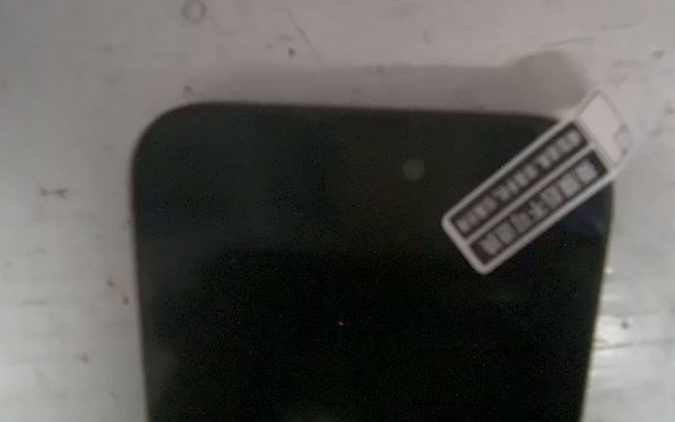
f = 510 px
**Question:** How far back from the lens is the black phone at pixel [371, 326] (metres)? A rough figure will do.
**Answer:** 0.08

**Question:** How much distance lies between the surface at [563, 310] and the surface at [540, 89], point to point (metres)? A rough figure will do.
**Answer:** 0.03

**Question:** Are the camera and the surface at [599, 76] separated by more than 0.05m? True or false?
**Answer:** True

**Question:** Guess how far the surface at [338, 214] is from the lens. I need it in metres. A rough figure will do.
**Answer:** 0.08

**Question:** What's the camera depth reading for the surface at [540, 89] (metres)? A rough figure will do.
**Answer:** 0.08

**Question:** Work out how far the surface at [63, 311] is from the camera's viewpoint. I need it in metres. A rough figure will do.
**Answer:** 0.09

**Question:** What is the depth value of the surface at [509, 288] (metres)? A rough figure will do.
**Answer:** 0.08

